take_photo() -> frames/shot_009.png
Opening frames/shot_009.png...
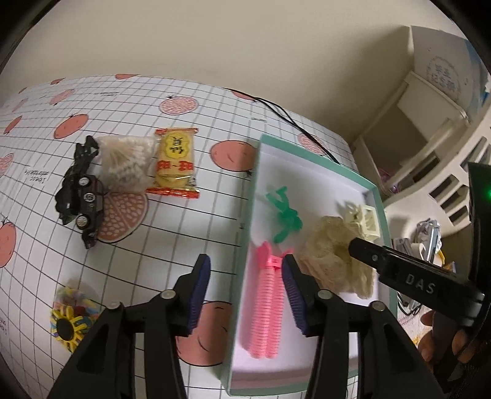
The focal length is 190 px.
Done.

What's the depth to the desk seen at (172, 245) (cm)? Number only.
16.7
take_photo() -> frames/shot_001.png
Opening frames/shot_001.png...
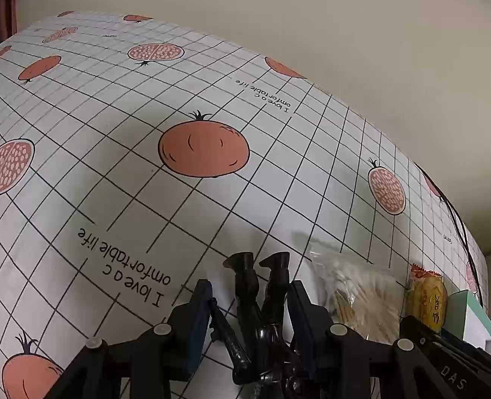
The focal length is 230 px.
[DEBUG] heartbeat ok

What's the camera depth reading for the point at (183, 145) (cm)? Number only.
17.1
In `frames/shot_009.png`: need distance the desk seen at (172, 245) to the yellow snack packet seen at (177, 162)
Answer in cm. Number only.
8.6
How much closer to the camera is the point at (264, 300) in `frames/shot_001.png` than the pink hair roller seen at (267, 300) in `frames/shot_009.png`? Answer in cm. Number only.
2.5
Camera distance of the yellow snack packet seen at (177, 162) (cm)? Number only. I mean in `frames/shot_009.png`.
18.5
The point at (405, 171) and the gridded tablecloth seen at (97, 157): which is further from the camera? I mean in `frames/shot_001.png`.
point at (405, 171)
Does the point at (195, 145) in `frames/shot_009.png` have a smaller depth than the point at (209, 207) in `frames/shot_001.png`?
nope
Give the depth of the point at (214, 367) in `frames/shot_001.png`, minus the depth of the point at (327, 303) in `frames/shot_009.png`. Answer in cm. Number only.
3.4
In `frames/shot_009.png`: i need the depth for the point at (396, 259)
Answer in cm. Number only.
9.5
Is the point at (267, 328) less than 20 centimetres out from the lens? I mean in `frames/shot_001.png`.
yep
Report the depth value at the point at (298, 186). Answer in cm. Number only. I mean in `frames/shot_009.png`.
25.2
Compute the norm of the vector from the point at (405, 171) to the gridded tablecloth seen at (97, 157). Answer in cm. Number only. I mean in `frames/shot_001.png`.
35.1
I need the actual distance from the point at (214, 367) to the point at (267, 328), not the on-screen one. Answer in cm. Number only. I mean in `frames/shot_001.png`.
4.0
